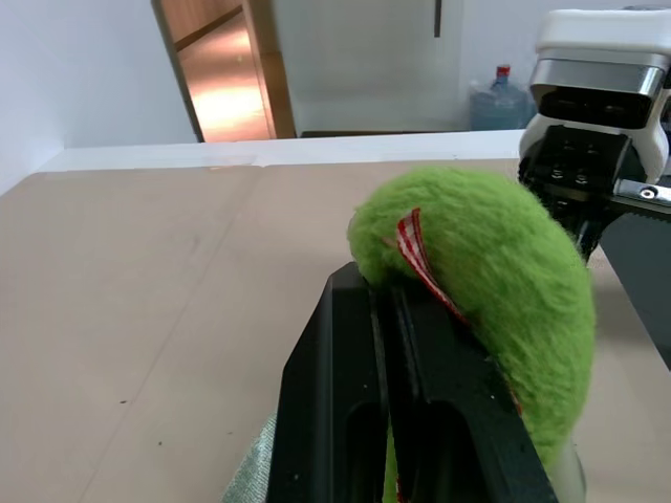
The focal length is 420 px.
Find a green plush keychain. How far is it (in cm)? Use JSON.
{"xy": [492, 282], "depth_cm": 6.7}
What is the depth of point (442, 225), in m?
0.071
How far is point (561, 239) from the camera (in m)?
0.069
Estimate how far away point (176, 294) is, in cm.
39.3
